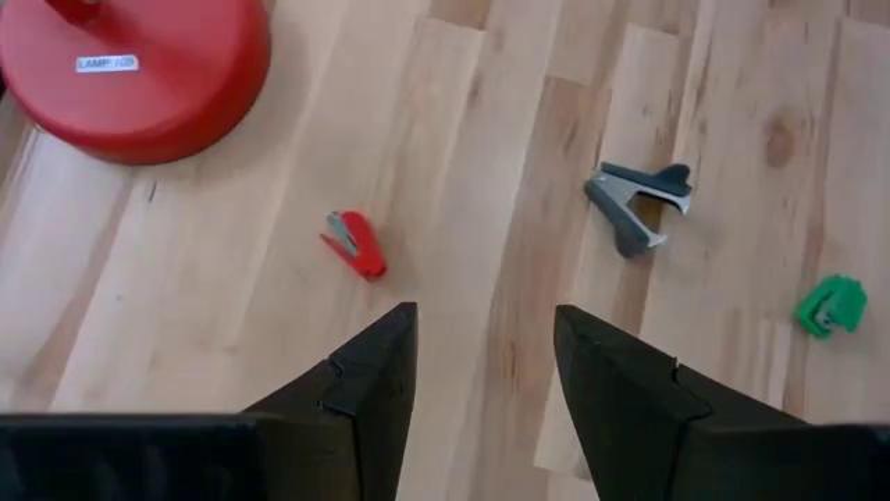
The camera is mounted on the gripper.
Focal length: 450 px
After mirroring the image left-to-right, on which side of the gripper, left or right, would the grey staple remover sit?

left

Would pulling the small red stapler near column 353, row 245 toward the green stapler near column 830, row 304 mean dragging it to the right in the image?

yes

Should someone behind the camera, looking the same way, grab the grey staple remover with their left or right hand if they want to reach across their body?

left

After turning the picture upside down, would the grey staple remover end up nearer the bottom edge than the green stapler near column 830, row 304?

yes

If the green stapler near column 830, row 304 were exchanged with the small red stapler near column 353, row 245, would the green stapler near column 830, row 304 have to travel leftward in the camera's view?

yes

